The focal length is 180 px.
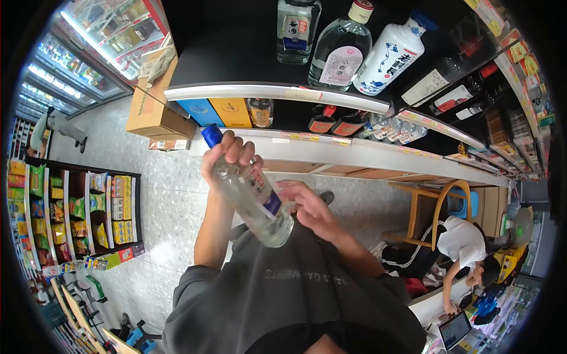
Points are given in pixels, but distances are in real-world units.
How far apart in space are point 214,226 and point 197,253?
0.313 feet

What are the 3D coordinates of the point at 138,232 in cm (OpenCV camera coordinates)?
(-138.3, 50.9, 124.8)

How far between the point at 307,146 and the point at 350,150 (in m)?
0.176

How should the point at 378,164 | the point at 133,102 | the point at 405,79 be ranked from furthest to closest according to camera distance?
the point at 378,164
the point at 133,102
the point at 405,79

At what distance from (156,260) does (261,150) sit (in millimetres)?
1586

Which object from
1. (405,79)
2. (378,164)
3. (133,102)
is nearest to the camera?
(405,79)

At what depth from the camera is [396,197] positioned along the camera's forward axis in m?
1.497

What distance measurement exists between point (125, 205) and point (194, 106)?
1.368 metres

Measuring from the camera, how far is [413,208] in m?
1.109

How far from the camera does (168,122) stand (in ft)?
1.506

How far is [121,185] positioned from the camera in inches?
42.73

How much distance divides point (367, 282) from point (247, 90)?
17.99 inches

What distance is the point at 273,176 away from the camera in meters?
1.478

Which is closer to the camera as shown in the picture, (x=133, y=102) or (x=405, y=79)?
(x=405, y=79)

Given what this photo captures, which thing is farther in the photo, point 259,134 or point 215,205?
point 259,134

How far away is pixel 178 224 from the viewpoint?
53.43 inches

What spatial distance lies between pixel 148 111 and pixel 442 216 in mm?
1628

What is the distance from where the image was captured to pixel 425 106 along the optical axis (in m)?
0.331

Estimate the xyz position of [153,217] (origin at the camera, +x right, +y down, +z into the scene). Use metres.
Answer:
(-1.242, 0.367, 1.359)

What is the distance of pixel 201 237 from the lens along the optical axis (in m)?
0.354

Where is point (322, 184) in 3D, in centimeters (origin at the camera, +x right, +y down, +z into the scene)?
(31.3, 4.8, 148.5)

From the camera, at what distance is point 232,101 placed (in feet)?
1.455

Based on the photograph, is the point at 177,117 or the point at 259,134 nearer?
the point at 177,117
